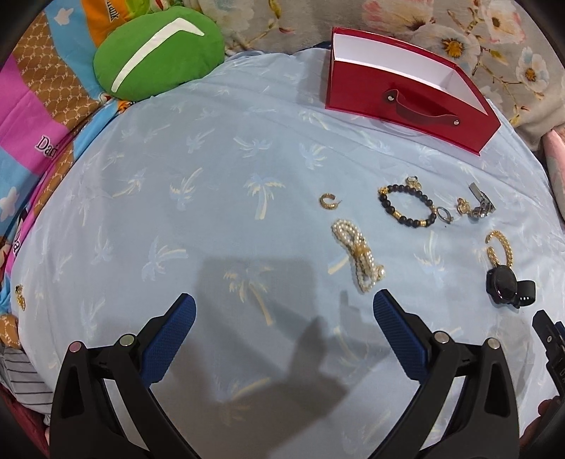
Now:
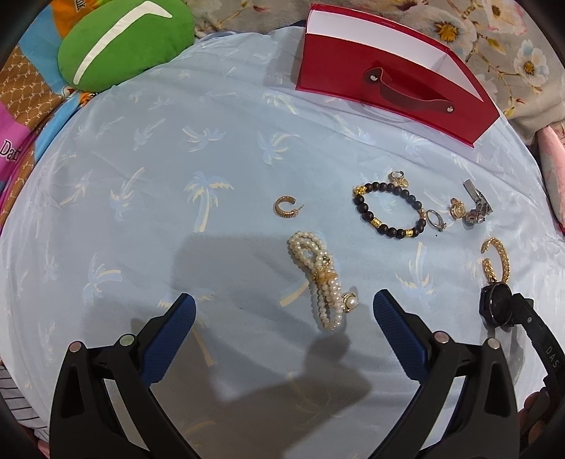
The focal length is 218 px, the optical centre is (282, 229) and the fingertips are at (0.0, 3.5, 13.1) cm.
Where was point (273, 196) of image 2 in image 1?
[317, 193]
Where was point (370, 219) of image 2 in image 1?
[392, 211]
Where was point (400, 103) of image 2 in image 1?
[413, 120]
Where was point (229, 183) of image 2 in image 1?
[281, 183]
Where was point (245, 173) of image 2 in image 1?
[293, 175]
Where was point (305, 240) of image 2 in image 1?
[345, 226]
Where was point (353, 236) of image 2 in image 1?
[380, 224]
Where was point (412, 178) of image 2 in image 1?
[424, 182]
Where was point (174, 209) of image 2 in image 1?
[236, 202]
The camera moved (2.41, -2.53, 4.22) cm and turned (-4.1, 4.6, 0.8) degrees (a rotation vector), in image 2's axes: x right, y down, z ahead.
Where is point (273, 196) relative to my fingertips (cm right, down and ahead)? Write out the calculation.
Same point in image 1: (317, 193)
Lens distortion: small
Without the rotation = (317, 193) rotated by (4.1, -4.6, -0.8) degrees = (299, 177)
Shift in x = 299 − 273 = 26 px
Pixels from centre = 299 − 282 = 17 px
Depth = (focal length × move right − pixels from centre × move ahead) / shift = (218 × 2.41 − 17 × 4.22) / 26 = (525.38 − 71.74) / 26 = 453.64 / 26 = 17.4 cm
Right of the camera = (x − centre x) × depth / focal length = (273 − 282) × 17.4 / 218 = -0.7 cm
Down from the camera = (y − centre y) × depth / focal length = (196 − 229) × 17.4 / 218 = -2.6 cm
From the fingertips = (right, down, depth) − fingertips = (-0.7, -2.6, 17.4) − (0.0, 3.5, 13.1) = (-0.7, -6.1, 4.3) cm
Between the fingers? no
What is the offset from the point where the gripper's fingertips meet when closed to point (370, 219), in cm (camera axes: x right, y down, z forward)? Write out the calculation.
Same point in image 1: (392, 211)
Lens distortion: small
Without the rotation = (392, 211) rotated by (4.1, -4.6, -0.8) degrees = (371, 195)
Shift in y = 195 − 219 = -24 px
Pixels from centre = 195 − 229 = -34 px
Depth = (focal length × move down − pixels from centre × move ahead) / shift = (218 × (-2.53) − (-34) × 4.22) / (-24) = (-551.54 − (-143.48)) / (-24) = -408.06 / (-24) = 17.0 cm
Right of the camera ≈ 7.3 cm
Down from the camera ≈ -0.8 cm
From the fingertips = (right, down, depth) − fingertips = (7.3, -0.8, 17.0) − (0.0, 3.5, 13.1) = (7.3, -4.3, 3.9) cm
Between the fingers? no
